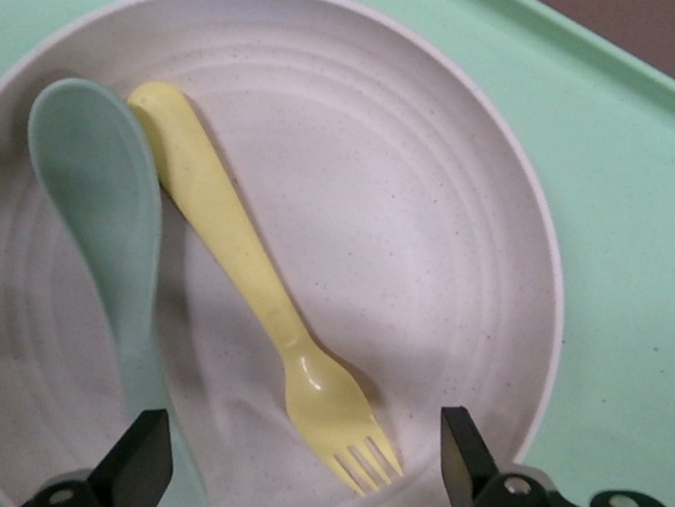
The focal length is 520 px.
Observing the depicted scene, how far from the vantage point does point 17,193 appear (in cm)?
16.7

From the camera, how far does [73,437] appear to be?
18.4cm

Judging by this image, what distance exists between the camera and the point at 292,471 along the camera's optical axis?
190 mm

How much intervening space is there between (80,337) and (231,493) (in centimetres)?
7.9

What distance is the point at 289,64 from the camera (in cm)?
16.6

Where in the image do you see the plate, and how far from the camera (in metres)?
(444, 213), 0.178 metres

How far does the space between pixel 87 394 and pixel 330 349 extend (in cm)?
8.8

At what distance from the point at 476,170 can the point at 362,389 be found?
0.282 feet

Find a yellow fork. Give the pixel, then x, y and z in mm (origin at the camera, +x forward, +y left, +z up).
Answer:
(246, 265), at (171, 30, -4)

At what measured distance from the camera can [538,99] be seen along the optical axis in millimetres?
174

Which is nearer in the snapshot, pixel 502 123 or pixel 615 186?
pixel 502 123

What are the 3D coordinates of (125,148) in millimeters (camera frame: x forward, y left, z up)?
(157, 65, 32)

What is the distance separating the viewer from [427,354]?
18.4 centimetres

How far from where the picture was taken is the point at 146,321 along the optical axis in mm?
165

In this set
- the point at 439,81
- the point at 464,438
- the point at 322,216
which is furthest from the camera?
the point at 322,216

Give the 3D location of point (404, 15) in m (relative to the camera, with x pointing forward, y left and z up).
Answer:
(0.172, -0.023, 0.081)

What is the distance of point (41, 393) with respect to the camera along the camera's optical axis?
17.9 cm

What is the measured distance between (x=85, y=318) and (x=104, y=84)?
0.079 meters

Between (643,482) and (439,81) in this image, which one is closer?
(439,81)

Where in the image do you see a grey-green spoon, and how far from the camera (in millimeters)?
(98, 213), 161 millimeters
